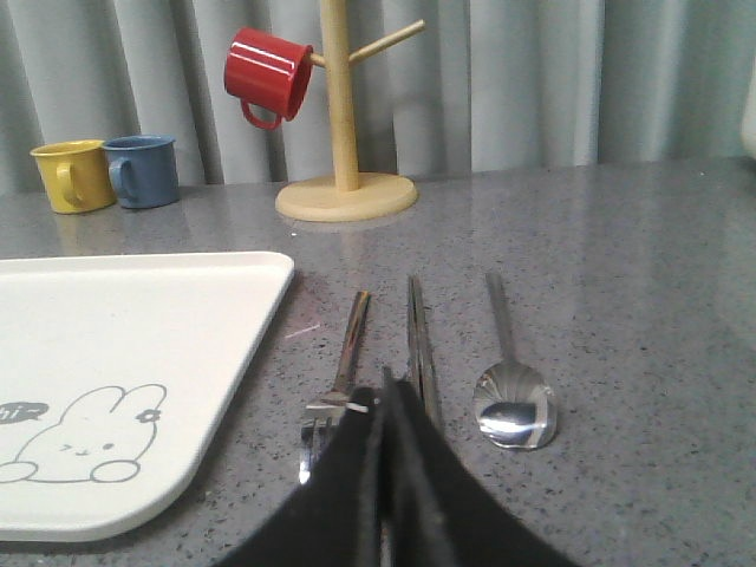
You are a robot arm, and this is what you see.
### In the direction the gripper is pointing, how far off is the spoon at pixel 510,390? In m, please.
0.146 metres more.

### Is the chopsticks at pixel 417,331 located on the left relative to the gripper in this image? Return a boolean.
False

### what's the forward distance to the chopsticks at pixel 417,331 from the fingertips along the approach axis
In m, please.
Roughly 0.213 metres.

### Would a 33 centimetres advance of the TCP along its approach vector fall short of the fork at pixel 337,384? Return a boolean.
False

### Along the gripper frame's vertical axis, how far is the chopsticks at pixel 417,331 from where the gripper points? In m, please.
You'd move 0.085 metres down.

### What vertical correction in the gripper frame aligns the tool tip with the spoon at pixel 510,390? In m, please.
Shift 0.082 metres down.

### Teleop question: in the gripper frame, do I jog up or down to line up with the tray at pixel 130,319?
Shift down.

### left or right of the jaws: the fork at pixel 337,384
Confirmed: left.

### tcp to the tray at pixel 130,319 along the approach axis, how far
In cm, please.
Still 24.7 centimetres.

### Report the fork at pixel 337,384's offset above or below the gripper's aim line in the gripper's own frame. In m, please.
Go 0.090 metres down.

